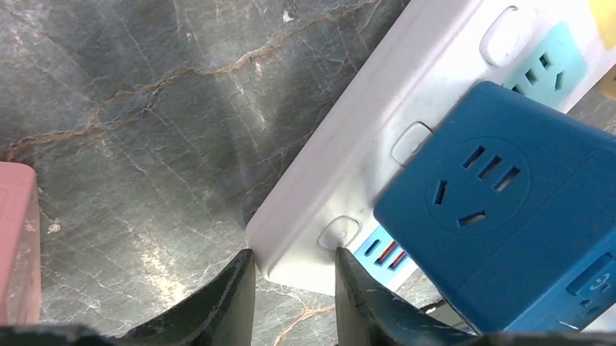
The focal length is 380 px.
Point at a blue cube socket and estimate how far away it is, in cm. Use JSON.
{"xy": [517, 208], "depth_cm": 10.1}
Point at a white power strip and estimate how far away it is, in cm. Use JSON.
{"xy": [456, 43], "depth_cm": 11.1}
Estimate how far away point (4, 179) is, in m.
0.10
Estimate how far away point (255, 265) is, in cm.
15.1
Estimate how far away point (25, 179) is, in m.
0.10
